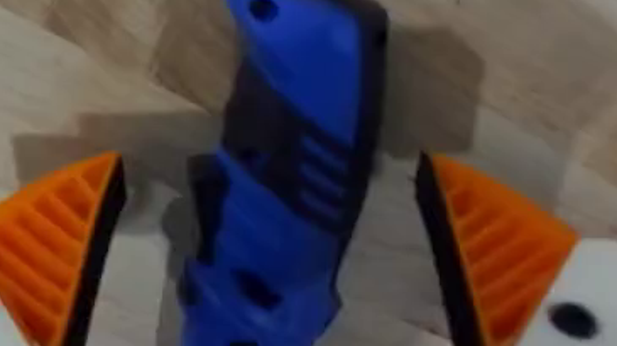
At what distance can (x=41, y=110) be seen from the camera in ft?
0.632

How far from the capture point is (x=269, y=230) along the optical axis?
0.179 meters

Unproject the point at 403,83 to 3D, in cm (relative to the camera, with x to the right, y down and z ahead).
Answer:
(3.1, -3.0, 20.8)

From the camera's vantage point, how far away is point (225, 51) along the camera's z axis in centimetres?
19.4

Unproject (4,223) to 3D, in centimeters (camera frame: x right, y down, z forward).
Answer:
(-8.6, 1.4, 16.9)

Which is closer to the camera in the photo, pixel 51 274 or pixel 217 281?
pixel 51 274

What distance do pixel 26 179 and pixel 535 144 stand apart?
177 mm

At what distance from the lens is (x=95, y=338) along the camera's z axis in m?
0.237

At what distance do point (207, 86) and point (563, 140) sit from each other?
0.128 meters

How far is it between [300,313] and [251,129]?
6.2 cm

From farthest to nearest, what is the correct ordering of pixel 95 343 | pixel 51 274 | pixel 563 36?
pixel 95 343 → pixel 563 36 → pixel 51 274

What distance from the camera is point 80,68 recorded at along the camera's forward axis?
189 millimetres

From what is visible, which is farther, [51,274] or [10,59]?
[10,59]

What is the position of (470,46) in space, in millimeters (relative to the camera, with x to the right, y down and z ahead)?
(52, -41, 206)

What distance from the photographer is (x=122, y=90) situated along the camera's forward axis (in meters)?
0.194

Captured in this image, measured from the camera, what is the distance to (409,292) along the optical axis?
0.248 meters

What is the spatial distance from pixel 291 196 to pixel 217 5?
63mm

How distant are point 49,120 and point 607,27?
0.185m

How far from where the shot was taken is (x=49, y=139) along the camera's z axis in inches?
7.77

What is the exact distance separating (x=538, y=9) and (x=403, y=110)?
53mm

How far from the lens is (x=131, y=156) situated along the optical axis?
204 mm

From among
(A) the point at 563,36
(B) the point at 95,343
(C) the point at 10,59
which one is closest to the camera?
(C) the point at 10,59

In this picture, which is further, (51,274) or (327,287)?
(327,287)
